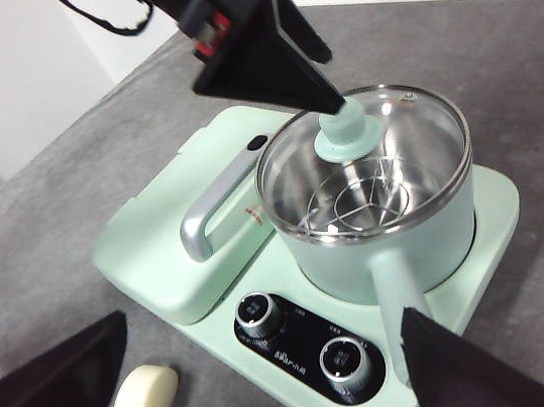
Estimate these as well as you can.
**Question:** Measure how far the steamer at 377,238 and the smooth bun at 146,402 are from each other.
a) 50.6 centimetres
b) 12.6 centimetres
c) 101.7 centimetres
d) 25.2 centimetres
**Answer:** d) 25.2 centimetres

**Question:** Report the depth value at the steamer at 377,238.
a) 28.8 centimetres
b) 17.3 centimetres
c) 10.4 centimetres
**Answer:** a) 28.8 centimetres

**Question:** In the actual world, the surface at 375,204 is how far from the surface at 390,283?
a) 9.9 centimetres
b) 18.9 centimetres
**Answer:** a) 9.9 centimetres

**Question:** What's the distance to the smooth bun at 146,402 from the camera position?
a) 38.9 centimetres
b) 18.6 centimetres
**Answer:** a) 38.9 centimetres

**Question:** Need depth of the surface at 396,8 from the camera.
a) 20.2 centimetres
b) 48.5 centimetres
c) 31.3 centimetres
d) 75.0 centimetres
**Answer:** d) 75.0 centimetres

**Question:** Between the surface at 201,23 and the surface at 479,331, what's the distance?
a) 65.0 centimetres
b) 30.7 centimetres
**Answer:** b) 30.7 centimetres

**Question:** What's the extra depth of the surface at 479,331 beyond the surface at 390,283?
a) 32.5 centimetres
b) 65.9 centimetres
c) 7.9 centimetres
d) 16.0 centimetres
**Answer:** c) 7.9 centimetres

